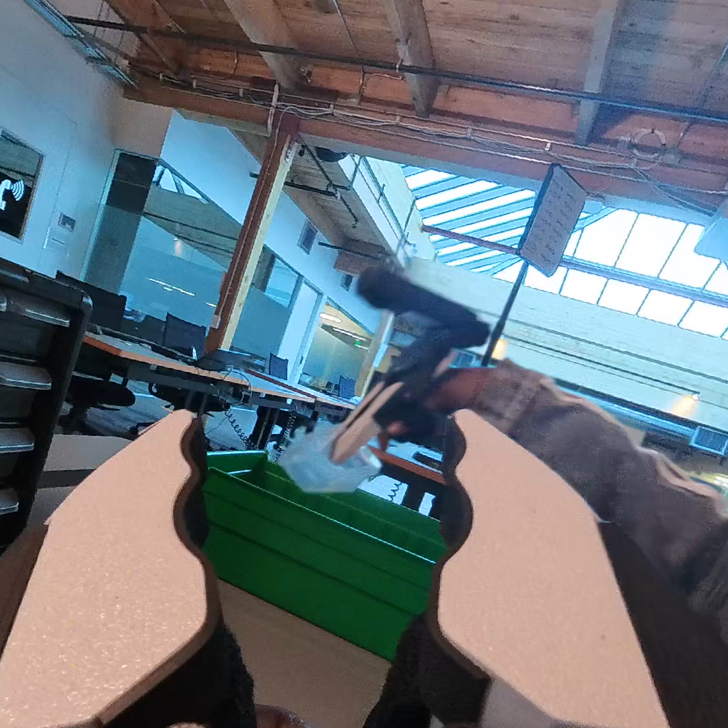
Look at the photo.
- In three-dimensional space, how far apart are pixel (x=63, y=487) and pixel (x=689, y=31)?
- Approximately 4.11m.
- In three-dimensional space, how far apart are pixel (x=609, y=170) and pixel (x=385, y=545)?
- Approximately 4.51m.
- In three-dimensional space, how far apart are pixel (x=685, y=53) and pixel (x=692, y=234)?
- Approximately 2.10m.
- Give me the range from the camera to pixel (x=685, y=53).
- It's about 3.66m away.
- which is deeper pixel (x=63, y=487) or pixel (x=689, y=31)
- It's pixel (x=689, y=31).
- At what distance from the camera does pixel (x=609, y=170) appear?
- Somewhere near 4.33m.
